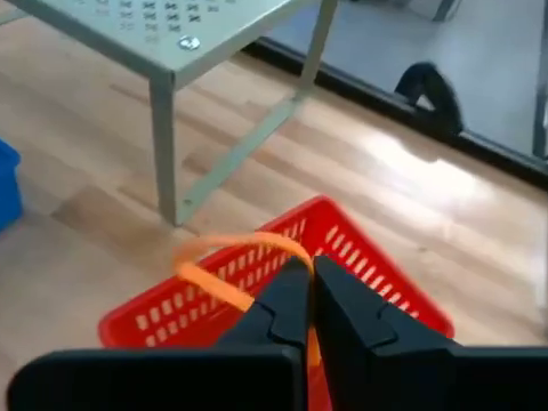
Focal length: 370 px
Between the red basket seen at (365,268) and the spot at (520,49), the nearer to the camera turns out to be the red basket seen at (365,268).
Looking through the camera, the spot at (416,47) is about two hundred twenty-four centimetres away.
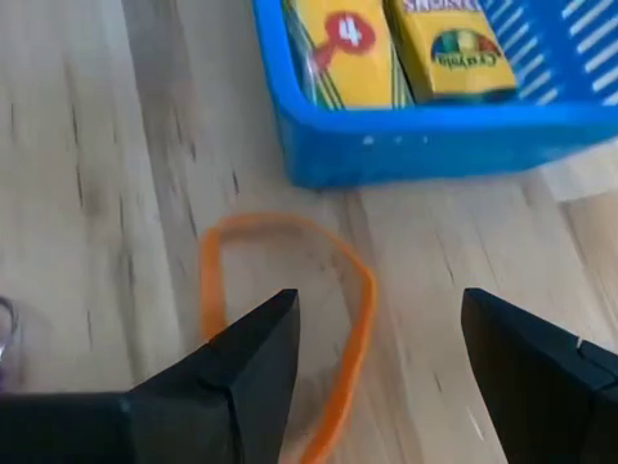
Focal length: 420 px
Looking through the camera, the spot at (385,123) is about seven centimetres away.
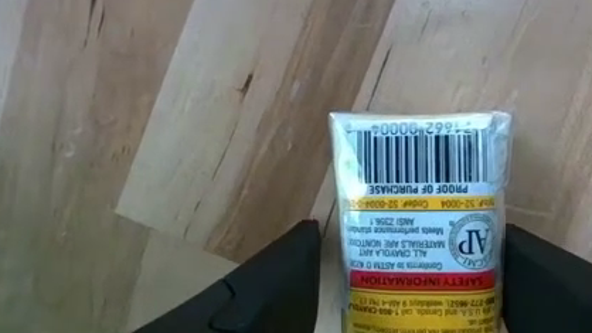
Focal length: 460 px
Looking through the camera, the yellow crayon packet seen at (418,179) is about eight centimetres away.
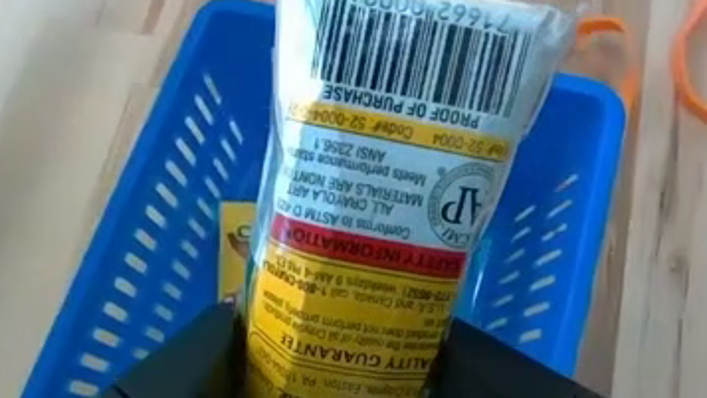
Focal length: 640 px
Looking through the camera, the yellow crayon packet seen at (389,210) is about eight centimetres away.
